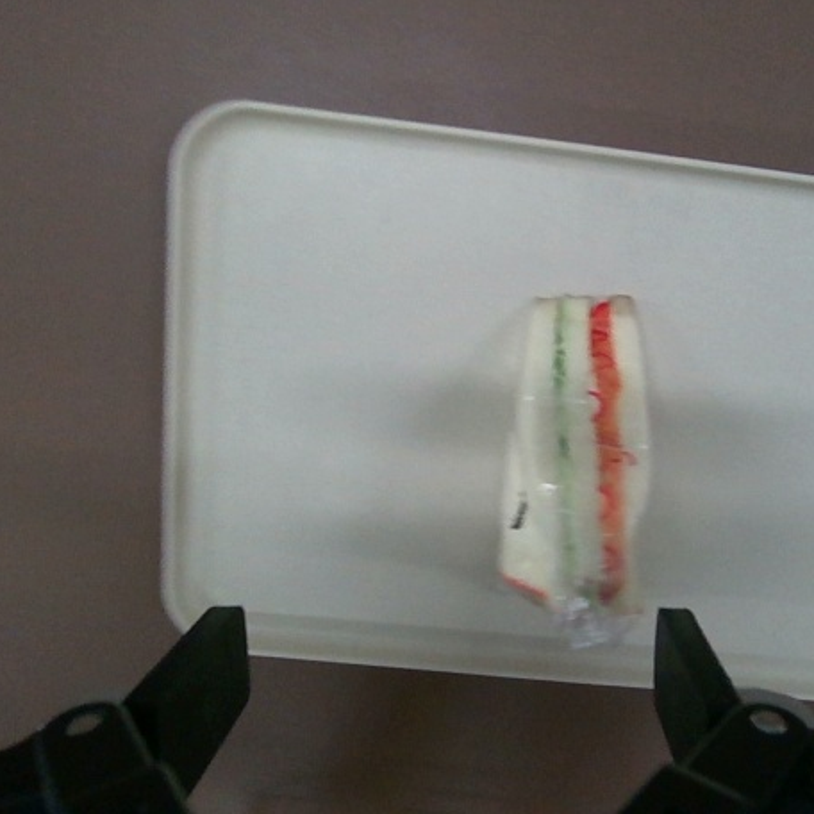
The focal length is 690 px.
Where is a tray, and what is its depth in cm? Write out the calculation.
Position in the image: (363, 261)
Edges: (520, 675), (589, 148)
Size in pixels = √((589 − 520)² + (675 − 148)²) = 531 px
Physical size ≈ 27.2 cm
Distance = focal length × physical size / size in pixels = 690 × 27.2 / 531 = 35.3 cm
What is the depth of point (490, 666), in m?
0.371
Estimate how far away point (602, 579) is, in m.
0.302
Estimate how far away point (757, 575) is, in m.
0.367
